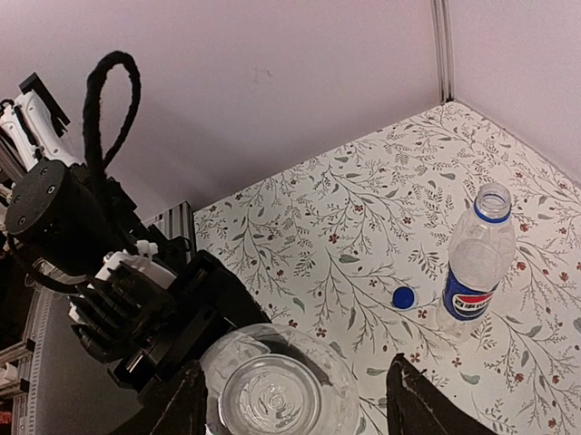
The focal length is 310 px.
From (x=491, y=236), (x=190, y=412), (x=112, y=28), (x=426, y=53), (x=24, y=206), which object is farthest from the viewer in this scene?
(x=426, y=53)

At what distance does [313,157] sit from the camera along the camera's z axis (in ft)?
2.45

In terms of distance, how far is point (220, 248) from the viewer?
57.3cm

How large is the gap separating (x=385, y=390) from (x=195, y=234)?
46.8cm

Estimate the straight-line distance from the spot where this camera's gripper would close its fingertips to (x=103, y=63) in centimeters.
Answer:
14.5

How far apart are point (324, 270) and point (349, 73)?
0.44 meters

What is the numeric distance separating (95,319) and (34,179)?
13.2cm

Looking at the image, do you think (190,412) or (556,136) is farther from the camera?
(556,136)

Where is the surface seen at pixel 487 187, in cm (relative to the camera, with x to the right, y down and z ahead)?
(14.8, -2.2, 20.0)

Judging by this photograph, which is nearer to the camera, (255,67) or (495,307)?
(495,307)

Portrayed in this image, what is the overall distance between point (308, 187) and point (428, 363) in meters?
0.40

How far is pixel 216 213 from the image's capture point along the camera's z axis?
64.7cm

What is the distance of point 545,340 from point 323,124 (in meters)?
0.61

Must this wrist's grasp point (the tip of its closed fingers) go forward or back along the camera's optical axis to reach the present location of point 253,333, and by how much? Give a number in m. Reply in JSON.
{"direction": "forward", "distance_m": 0.062}

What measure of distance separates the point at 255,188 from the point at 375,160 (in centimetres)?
26.0

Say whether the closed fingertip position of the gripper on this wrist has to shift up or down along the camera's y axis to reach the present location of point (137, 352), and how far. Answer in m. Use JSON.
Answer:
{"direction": "down", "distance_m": 0.025}

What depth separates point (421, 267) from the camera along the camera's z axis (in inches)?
16.60

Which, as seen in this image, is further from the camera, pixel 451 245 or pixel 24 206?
pixel 451 245

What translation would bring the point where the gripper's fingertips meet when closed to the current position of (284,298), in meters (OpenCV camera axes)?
(-0.012, 0.073, 0.365)

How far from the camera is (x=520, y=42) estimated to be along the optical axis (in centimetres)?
40.9

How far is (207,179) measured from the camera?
69.7 cm

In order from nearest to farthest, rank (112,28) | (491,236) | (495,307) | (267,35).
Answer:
(491,236) → (495,307) → (112,28) → (267,35)

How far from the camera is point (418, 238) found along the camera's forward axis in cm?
45.7

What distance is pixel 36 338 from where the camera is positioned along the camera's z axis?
550mm

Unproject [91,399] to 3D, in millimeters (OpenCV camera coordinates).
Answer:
(-364, 333, 411)

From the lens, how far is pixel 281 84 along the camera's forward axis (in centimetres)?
60.8

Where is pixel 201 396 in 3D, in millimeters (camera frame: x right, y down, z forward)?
(-30, 60, 88)
